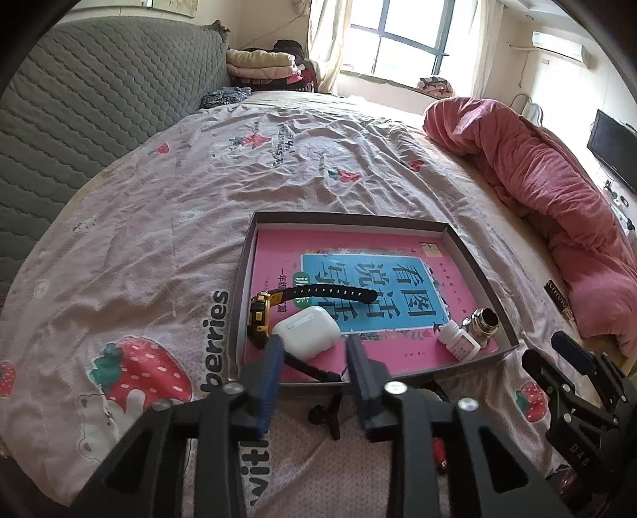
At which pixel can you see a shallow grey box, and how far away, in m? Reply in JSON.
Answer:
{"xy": [244, 279], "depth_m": 0.251}

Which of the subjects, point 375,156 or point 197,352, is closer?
point 197,352

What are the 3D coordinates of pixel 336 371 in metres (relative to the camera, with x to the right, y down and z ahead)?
(0.018, 0.084, 0.210)

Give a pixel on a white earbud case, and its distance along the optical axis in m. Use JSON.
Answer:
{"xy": [307, 333], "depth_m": 0.212}

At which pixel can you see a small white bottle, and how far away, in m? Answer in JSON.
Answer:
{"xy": [458, 343], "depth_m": 0.211}

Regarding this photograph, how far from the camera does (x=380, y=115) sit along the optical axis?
1.014m

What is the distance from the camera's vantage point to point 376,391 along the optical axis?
0.253 ft

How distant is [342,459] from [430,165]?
63.4 centimetres

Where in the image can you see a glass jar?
(484,325)

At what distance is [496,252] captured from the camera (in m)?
0.355

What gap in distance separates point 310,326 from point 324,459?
0.394 ft

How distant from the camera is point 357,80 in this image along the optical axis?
2.032 metres

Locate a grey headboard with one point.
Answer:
[80, 104]

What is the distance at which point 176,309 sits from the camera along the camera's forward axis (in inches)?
9.15

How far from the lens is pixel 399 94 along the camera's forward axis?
211.8cm

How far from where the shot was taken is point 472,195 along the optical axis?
0.560m

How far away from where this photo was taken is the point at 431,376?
19.5 cm

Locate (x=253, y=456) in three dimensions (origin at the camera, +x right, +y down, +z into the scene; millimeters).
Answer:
(-50, 141, 153)

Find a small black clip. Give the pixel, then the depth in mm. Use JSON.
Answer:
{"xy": [325, 414], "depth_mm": 185}

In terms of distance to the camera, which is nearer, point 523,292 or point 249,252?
point 249,252

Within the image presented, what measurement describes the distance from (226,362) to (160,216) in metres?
0.263

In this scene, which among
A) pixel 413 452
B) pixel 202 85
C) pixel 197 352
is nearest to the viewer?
pixel 413 452

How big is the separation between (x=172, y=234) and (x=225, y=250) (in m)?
0.089
